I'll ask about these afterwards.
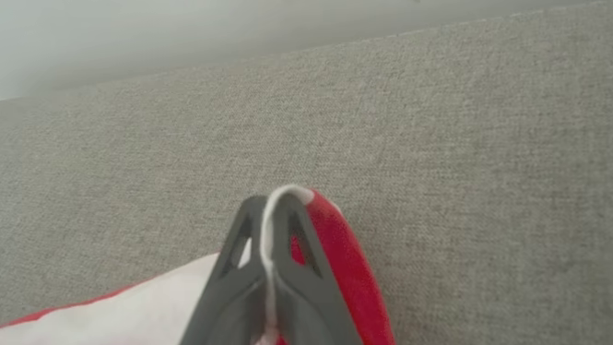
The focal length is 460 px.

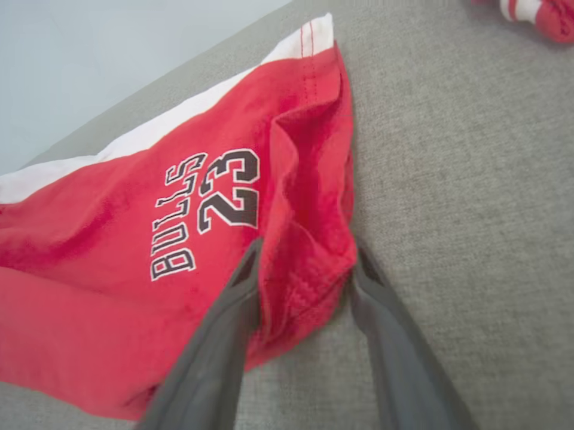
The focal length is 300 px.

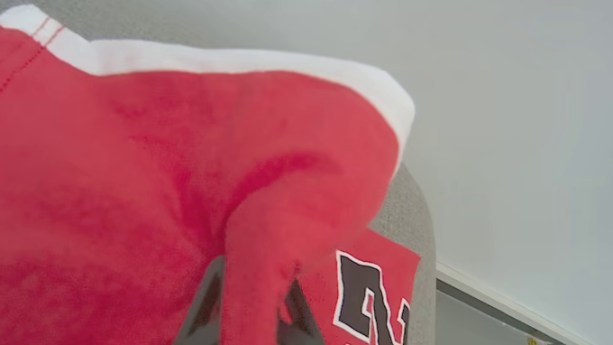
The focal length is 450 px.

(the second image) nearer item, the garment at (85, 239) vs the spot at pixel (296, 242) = spot at pixel (296, 242)
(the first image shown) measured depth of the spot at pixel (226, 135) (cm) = 19.2
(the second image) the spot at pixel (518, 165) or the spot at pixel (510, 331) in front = spot at pixel (510, 331)
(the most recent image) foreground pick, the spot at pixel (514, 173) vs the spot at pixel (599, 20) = spot at pixel (599, 20)
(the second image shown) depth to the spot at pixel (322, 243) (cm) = 10.9
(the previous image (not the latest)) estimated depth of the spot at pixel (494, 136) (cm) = 10.3
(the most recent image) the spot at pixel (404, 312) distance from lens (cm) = 24.4
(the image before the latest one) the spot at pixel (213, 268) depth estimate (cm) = 12.3
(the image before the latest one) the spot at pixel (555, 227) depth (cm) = 7.9
